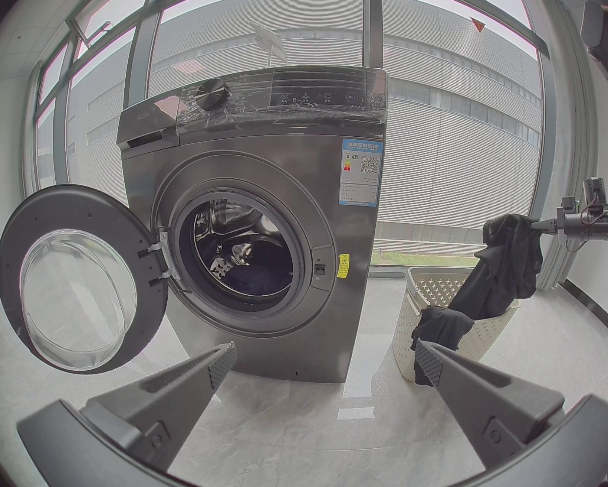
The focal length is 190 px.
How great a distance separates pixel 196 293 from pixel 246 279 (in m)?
0.157

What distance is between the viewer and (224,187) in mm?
344

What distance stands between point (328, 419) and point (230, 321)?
412 millimetres

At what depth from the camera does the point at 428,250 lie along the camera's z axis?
44.53 inches

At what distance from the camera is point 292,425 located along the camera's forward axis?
1.414ft

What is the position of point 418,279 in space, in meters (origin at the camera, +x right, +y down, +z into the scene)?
(0.406, 0.127, 0.609)

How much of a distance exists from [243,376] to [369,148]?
0.760m

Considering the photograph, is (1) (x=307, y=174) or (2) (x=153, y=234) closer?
(1) (x=307, y=174)

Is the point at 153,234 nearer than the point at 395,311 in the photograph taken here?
Yes

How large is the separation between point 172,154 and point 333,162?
310 millimetres

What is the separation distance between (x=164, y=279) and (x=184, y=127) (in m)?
0.347

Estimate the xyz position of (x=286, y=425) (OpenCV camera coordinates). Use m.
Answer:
(-0.062, 0.531, 0.430)

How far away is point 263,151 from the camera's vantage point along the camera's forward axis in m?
0.302

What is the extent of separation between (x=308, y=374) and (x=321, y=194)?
1.772ft

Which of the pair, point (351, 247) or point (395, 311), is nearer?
point (351, 247)

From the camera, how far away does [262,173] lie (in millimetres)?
322

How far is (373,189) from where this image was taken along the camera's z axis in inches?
11.88

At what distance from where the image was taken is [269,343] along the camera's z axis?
490mm

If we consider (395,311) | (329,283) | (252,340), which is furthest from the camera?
(395,311)

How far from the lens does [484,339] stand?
0.417 meters

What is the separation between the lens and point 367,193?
1.003ft

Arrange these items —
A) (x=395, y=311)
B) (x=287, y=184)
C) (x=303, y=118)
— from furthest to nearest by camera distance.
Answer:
(x=395, y=311) > (x=287, y=184) > (x=303, y=118)

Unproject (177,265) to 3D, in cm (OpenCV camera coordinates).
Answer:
(-31.7, 5.4, 43.7)
